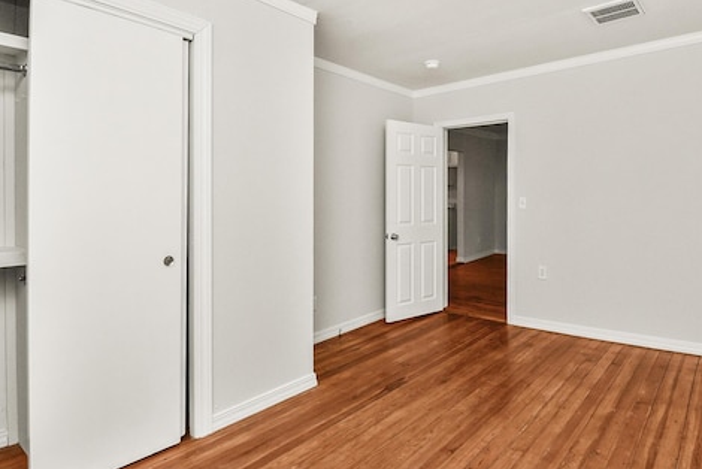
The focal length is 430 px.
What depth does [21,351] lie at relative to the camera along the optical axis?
7.32ft

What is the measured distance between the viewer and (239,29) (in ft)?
7.95

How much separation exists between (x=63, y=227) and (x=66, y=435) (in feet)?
2.89

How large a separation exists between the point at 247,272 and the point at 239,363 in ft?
1.68

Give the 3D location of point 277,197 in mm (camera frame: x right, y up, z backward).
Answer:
(-442, 226, -2655)

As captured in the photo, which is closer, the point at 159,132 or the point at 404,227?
the point at 159,132

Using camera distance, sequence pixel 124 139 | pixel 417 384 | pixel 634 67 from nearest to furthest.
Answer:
pixel 124 139 < pixel 417 384 < pixel 634 67

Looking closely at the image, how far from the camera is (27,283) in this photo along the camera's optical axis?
72.4 inches

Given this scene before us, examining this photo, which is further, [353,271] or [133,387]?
[353,271]

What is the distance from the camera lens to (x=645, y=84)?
11.1 feet

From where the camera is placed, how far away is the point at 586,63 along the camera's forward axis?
365 centimetres

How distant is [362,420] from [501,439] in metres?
0.74

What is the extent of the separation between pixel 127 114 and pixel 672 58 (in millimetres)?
3847

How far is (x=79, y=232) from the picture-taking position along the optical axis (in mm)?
1928

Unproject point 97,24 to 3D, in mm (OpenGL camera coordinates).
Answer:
(-1106, 924, -1926)

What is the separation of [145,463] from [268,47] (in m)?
2.27

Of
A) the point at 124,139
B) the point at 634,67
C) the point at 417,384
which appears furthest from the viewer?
the point at 634,67

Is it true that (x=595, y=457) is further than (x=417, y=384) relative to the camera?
No

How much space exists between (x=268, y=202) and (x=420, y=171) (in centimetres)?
226

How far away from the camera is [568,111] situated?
3791mm

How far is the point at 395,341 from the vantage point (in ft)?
12.5

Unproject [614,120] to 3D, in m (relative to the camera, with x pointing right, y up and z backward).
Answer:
(2.25, 0.98, -3.56)

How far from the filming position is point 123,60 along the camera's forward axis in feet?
6.57
